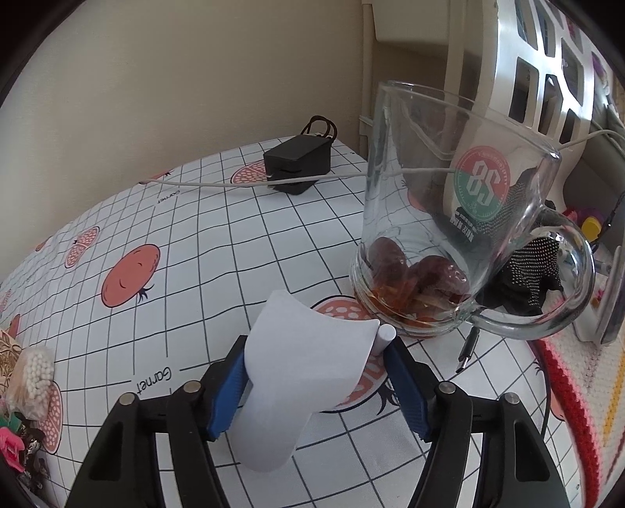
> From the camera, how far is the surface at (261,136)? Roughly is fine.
0.36 m, roughly.
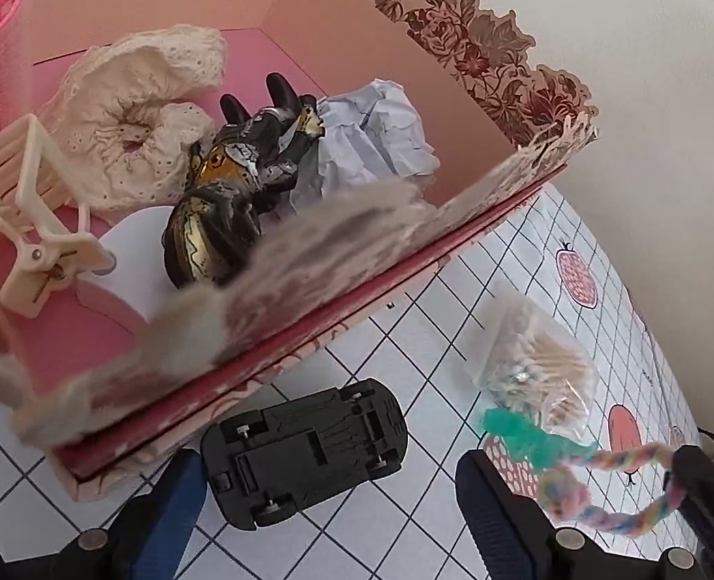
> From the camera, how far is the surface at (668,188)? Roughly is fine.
0.39 m, roughly.
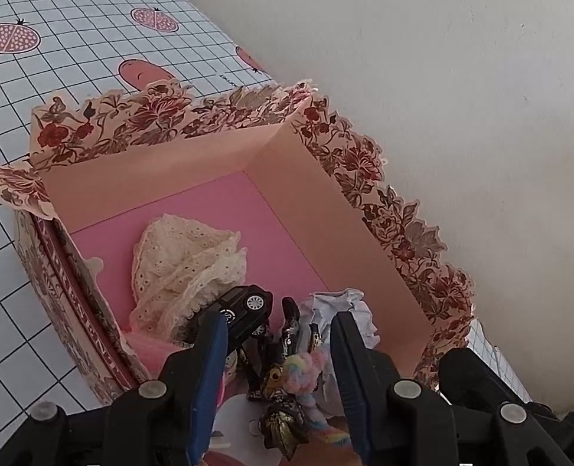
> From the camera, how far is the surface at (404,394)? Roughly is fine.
0.08 m, roughly.
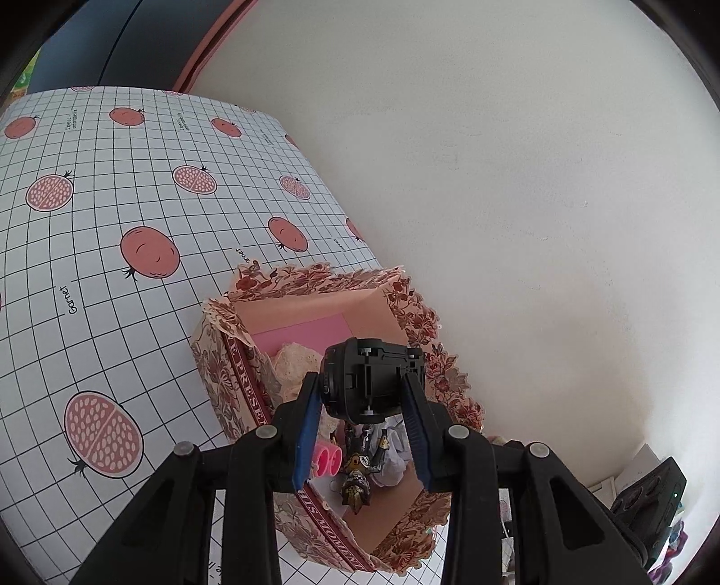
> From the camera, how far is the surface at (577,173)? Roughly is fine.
0.38 m, roughly.
